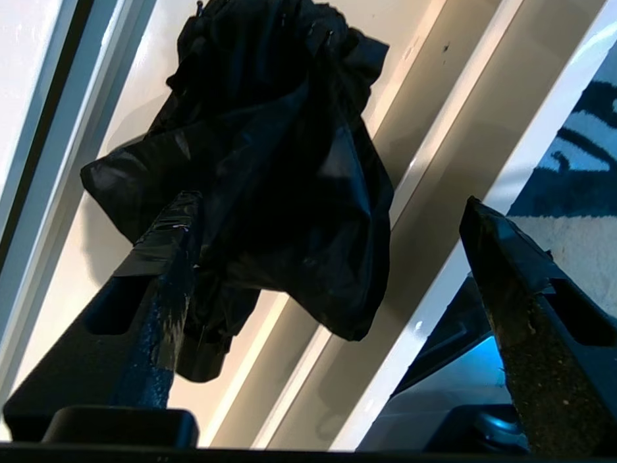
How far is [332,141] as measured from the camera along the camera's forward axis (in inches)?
7.46

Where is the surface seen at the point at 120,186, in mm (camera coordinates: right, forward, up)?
(-93, 206, 22)

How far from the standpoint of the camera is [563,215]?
741 mm

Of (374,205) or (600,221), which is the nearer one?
(374,205)

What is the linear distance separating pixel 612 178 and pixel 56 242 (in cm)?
83.9

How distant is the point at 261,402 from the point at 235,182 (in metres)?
0.205

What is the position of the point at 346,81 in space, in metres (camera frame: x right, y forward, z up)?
(0.017, 0.196, 0.069)

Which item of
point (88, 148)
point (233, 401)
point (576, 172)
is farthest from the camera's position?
point (576, 172)

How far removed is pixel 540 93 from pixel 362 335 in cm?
14.8

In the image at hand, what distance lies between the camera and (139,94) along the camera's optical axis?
0.250 m

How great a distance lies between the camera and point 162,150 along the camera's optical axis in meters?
0.199

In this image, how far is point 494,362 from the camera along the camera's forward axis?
496mm

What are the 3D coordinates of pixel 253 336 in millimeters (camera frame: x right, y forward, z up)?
(-46, 351, -87)

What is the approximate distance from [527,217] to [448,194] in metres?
0.572

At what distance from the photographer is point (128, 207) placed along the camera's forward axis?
20.9 cm

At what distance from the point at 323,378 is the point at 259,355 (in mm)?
84

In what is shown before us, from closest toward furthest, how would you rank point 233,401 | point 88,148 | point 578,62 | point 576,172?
1. point 578,62
2. point 88,148
3. point 233,401
4. point 576,172

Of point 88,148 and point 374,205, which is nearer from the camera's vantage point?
point 374,205

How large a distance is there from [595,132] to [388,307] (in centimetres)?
64.6

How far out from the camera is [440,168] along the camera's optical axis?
0.798 feet

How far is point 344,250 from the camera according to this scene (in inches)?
7.98

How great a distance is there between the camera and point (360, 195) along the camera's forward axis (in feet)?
0.642

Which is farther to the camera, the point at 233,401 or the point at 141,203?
the point at 233,401
